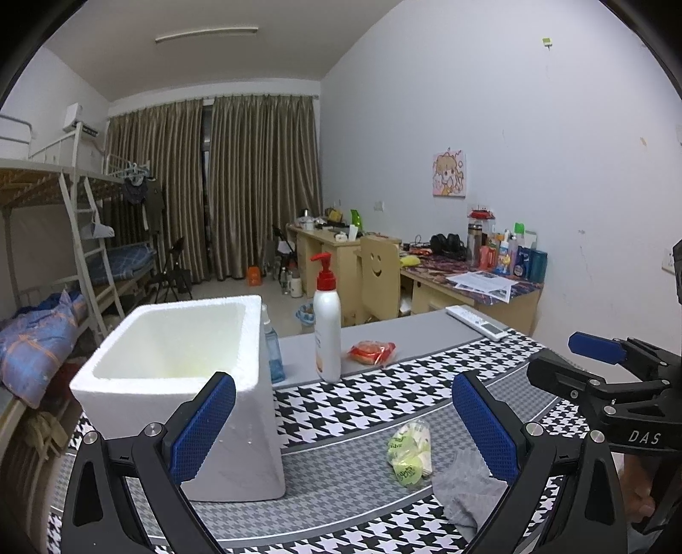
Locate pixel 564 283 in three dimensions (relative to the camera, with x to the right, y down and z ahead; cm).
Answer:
(100.9, -6.0, 88.1)

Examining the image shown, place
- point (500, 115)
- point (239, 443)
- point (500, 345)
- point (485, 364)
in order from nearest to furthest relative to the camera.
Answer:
1. point (239, 443)
2. point (485, 364)
3. point (500, 345)
4. point (500, 115)

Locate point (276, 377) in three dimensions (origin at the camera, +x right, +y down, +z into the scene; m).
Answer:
(-0.107, 0.131, 0.402)

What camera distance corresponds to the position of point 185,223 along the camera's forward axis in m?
3.078

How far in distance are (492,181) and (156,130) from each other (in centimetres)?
404.8

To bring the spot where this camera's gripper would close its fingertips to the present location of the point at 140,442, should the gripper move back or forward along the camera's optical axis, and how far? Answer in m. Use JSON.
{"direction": "back", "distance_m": 0.076}

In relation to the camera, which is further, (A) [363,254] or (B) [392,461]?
(A) [363,254]

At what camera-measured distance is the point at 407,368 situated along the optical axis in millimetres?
438

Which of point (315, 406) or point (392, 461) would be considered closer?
point (392, 461)

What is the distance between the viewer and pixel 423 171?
1.676 meters

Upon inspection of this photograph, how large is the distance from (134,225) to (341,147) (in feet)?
9.938

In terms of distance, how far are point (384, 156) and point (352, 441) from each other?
2.315 metres

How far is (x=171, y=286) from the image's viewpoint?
2572mm

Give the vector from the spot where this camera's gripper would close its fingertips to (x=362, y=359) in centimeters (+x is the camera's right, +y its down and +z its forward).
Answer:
(3.5, 7.5, 32.0)

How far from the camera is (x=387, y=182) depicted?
212.3cm

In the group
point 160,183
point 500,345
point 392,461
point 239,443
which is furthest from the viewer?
point 160,183

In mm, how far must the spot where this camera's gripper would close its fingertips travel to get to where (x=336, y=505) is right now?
191

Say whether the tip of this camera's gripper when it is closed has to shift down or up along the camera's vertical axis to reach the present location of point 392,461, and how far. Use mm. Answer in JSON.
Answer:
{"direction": "down", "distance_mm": 141}

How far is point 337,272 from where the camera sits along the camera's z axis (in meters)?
1.956

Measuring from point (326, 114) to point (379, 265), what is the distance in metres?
3.106

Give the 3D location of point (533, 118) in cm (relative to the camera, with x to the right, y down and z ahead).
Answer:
(93.1, -87.6, 80.2)

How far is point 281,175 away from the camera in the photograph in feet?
11.261

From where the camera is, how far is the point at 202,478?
6.67 inches

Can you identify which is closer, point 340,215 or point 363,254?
point 363,254

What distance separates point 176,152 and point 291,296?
266.1 cm

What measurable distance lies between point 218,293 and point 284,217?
1.450 meters

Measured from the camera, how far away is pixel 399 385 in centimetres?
39.7
